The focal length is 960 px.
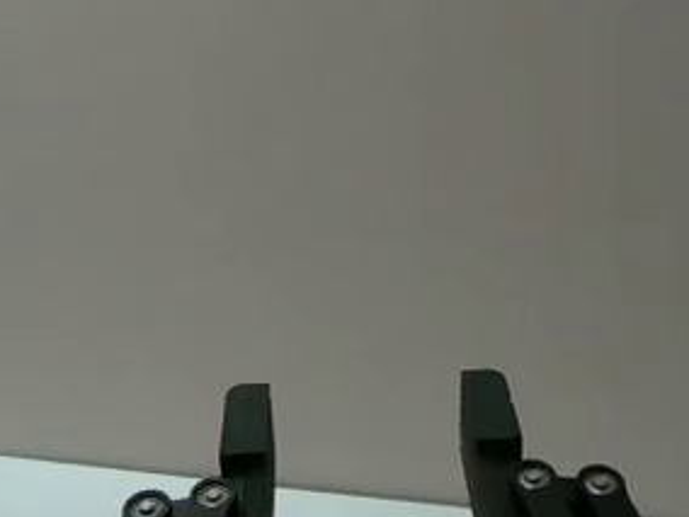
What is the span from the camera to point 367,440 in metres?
0.56

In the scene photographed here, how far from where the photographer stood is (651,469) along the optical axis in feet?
1.65

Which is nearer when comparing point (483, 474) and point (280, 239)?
point (483, 474)

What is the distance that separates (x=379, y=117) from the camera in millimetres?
441

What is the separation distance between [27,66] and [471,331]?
0.27 metres

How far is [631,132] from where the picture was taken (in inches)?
15.93

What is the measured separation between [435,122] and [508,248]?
0.07 meters

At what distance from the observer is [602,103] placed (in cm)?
40.1

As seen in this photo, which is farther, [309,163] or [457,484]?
[457,484]

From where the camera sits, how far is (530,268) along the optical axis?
46.0 centimetres

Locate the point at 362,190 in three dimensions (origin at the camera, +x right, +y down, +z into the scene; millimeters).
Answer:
(9, -34, 467)

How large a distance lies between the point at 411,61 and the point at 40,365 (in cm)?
33.5

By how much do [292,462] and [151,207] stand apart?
0.18 metres

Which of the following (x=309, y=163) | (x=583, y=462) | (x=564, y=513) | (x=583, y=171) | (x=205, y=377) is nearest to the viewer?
(x=564, y=513)

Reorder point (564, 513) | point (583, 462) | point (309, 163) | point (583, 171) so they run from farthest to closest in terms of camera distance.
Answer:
point (583, 462)
point (309, 163)
point (583, 171)
point (564, 513)

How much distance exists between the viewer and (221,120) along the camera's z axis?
47.1 centimetres

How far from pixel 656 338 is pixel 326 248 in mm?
166

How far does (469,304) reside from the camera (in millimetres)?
484

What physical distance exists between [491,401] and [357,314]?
1.151 feet

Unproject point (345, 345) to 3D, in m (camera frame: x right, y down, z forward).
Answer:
(0.001, 0.046, 0.526)

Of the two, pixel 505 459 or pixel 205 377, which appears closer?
pixel 505 459

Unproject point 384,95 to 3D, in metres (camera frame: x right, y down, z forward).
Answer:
(0.018, -0.075, 0.434)

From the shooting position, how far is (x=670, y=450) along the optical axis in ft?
1.61
